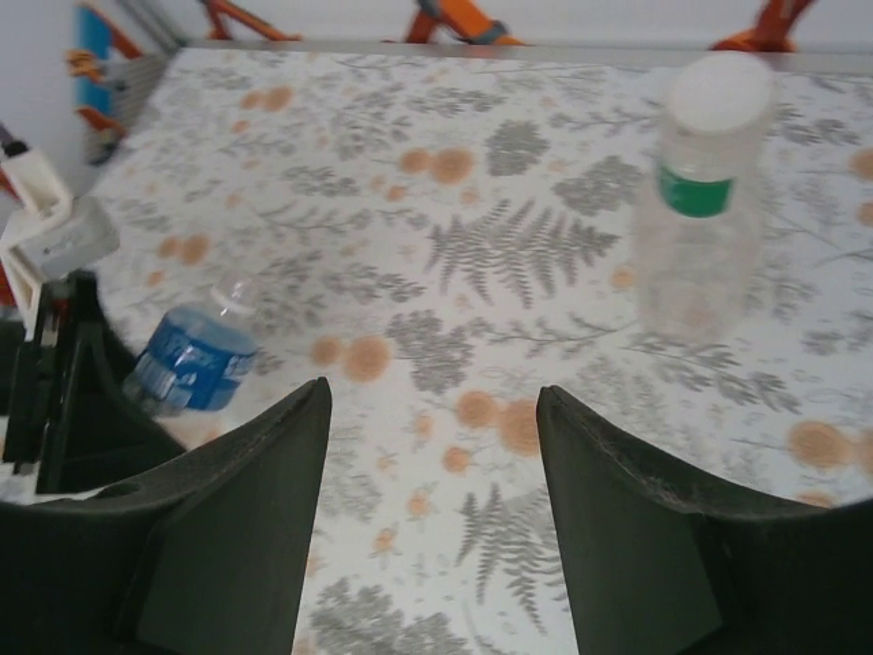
How far do the arm's fingertips sit from the blue label at (x=188, y=374) (cm)? Roughly is fine. Number only.
=> 24
do i go right to grab the white bottle cap at (x=723, y=94)? True or false?
=> true
What forward distance along the gripper's pointing direction separates the fingertips from the white bottle cap at (x=723, y=94) (cm)? Roughly is fine. Number only.
=> 11
